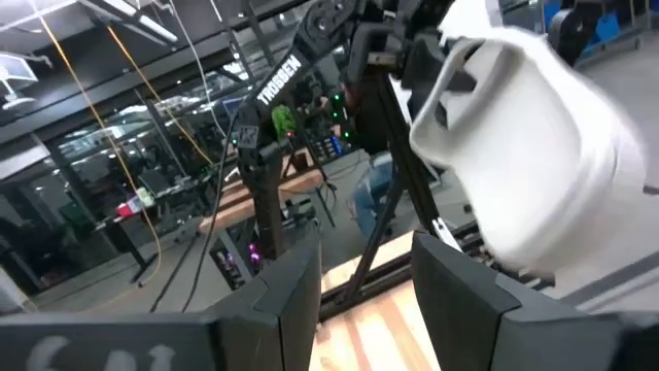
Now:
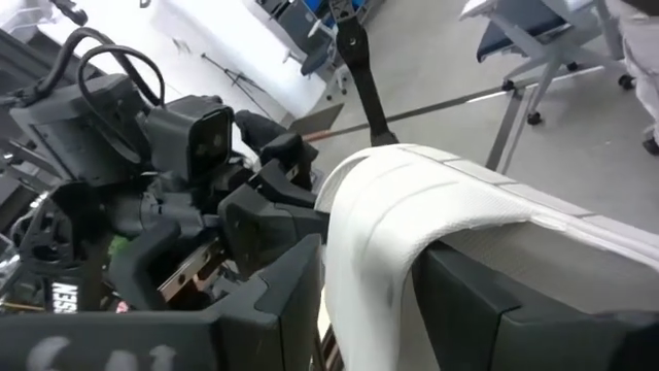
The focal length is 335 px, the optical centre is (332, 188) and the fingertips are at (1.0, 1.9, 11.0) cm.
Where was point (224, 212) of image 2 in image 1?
[416, 43]
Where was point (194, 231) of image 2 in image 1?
[396, 44]
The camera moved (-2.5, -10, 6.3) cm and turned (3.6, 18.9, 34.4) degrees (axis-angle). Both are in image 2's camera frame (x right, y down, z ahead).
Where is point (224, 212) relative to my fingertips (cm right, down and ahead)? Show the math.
In image 1: (416, 43)
Lens distortion: small
Without the rotation = (416, 43) rotated by (-3.6, -18.9, -34.4) degrees = (221, 75)
Shift in y = 75 - 212 = -137 px
Pixels from centre = 75 - 188 = -113 px
Depth = (focal length * move down - pixels from centre * move ahead) / shift = (335 * (-10) - (-113) * 6.3) / (-137) = (-3350 - (-711.9)) / (-137) = -2638.1 / (-137) = 19.3 cm
Right of the camera = (x - centre x) * depth / focal length = (224 - 332) * 19.3 / 335 = -6.2 cm
Down from the camera = (y - centre y) * depth / focal length = (212 - 188) * 19.3 / 335 = 1.4 cm
Offset = (right, down, depth) - fingertips = (-6.2, 1.4, 19.3) - (1.0, 1.9, 11.0) = (-7.2, -0.5, 8.3) cm
Would the fingertips close on that exact spot? no
